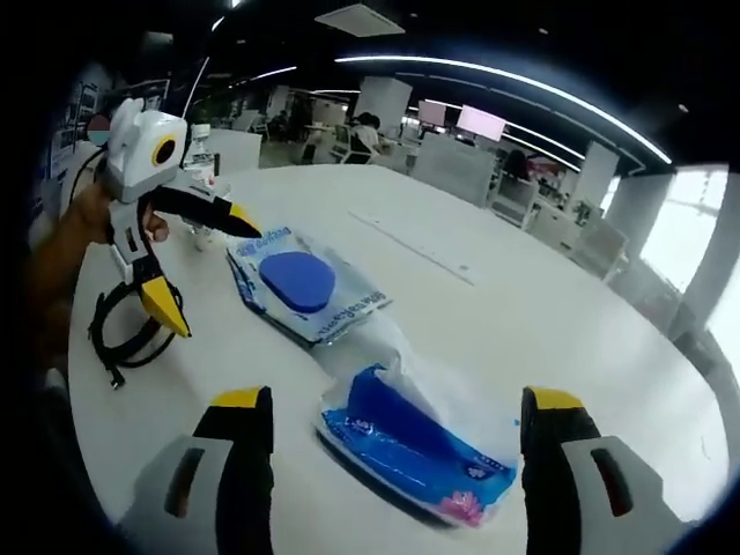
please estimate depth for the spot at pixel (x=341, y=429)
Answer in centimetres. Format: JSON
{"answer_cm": 14.3}
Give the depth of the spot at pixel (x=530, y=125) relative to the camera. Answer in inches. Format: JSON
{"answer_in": 133.4}
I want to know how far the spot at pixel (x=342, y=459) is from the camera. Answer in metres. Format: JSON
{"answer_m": 0.145}
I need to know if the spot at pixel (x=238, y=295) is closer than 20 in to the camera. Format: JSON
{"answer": true}
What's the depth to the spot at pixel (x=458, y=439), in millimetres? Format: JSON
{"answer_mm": 127}
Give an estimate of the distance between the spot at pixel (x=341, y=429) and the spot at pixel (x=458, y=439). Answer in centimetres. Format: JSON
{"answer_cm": 7.8}
